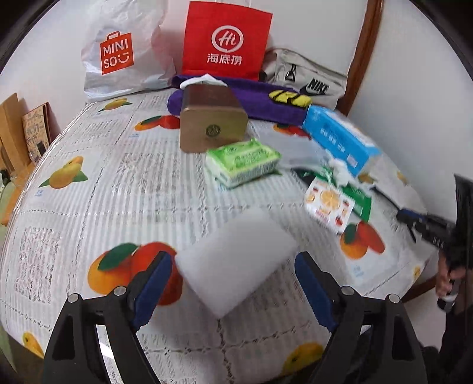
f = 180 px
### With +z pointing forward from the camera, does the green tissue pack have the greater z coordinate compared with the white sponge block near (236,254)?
yes

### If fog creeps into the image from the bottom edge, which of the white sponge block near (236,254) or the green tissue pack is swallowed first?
the white sponge block

